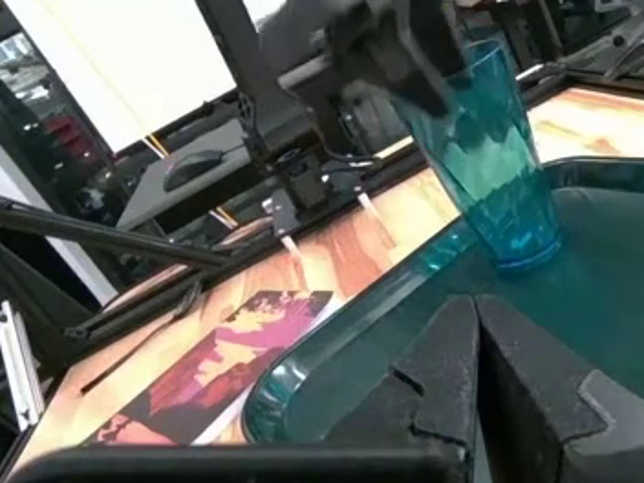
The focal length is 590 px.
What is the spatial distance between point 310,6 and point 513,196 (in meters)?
0.201

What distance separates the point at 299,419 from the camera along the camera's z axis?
0.422 meters

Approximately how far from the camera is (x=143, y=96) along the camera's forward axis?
3120 mm

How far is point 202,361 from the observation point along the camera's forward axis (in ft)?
1.909

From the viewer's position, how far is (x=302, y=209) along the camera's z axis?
2.528ft

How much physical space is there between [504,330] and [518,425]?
0.016 m

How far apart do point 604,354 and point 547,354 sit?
27.3 cm

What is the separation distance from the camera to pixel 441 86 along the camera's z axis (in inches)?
13.85

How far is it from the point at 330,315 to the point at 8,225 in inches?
17.00

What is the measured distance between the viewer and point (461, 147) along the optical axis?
38.4cm

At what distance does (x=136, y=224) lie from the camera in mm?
1096

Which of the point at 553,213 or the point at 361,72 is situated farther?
the point at 553,213

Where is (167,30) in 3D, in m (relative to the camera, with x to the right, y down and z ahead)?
(-0.747, -1.046, 3.030)

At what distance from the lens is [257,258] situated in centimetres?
76.3

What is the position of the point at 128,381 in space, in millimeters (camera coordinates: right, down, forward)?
(-189, 139, 638)

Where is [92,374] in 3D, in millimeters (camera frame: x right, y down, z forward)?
(-249, 146, 712)

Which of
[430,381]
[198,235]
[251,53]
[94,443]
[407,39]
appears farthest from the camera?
[198,235]

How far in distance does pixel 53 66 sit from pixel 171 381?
2891 mm

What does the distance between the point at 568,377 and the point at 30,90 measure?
383.1cm

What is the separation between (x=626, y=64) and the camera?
1.994ft

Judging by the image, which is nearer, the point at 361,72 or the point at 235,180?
the point at 361,72

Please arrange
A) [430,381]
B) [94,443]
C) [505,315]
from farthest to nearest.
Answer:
[94,443], [505,315], [430,381]

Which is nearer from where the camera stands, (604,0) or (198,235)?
(198,235)
